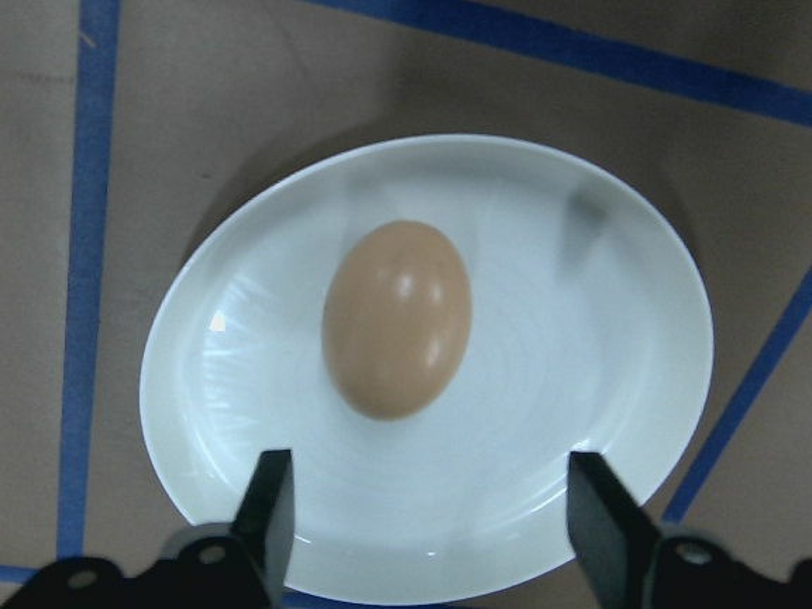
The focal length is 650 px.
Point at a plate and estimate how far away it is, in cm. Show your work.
Pixel: (615, 298)
Opposite edges: (140, 398), (712, 341)
Span in the image = sqrt((712 - 140)^2 + (398 - 341)^2) = 575 px
Real span ≈ 18.5 cm
Distance = focal length * real span / span in the image = 650 * 18.5 / 575 = 20.9 cm
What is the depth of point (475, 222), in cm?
20.0
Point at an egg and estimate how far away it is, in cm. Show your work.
Pixel: (396, 317)
Opposite edges: (323, 321), (470, 321)
Span in the image = 470 - 323 = 147 px
Real span ≈ 4.8 cm
Distance = focal length * real span / span in the image = 650 * 4.8 / 147 = 21.2 cm
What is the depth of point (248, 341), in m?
0.212
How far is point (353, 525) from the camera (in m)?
0.253
